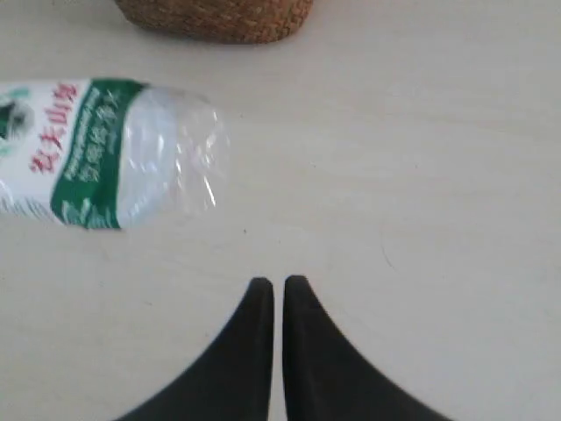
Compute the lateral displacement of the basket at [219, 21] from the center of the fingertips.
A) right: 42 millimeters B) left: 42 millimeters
B

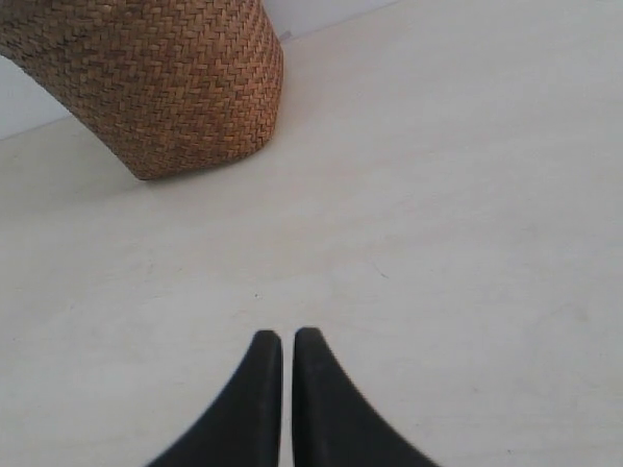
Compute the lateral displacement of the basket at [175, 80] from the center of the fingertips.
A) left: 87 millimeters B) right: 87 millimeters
A

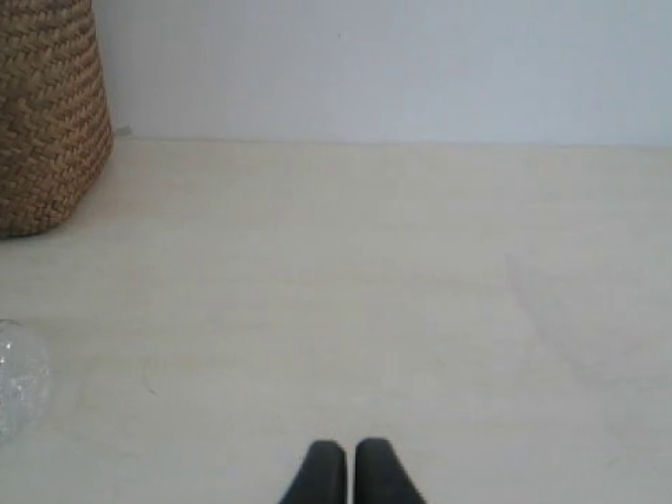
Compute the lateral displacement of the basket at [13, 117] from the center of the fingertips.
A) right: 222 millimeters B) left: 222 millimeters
B

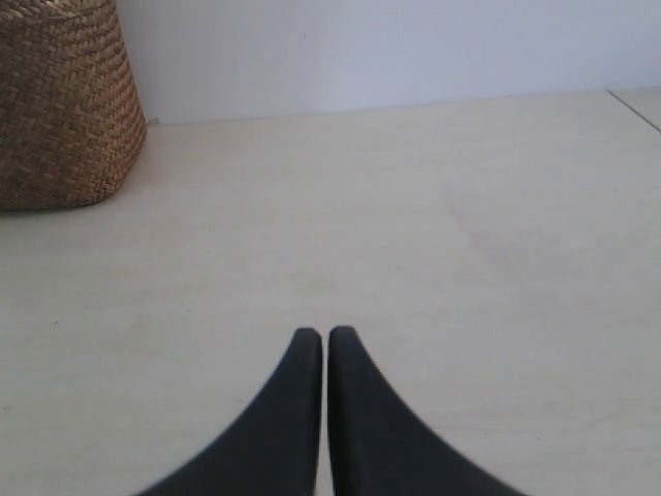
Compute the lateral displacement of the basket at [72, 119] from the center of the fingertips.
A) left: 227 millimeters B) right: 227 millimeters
A

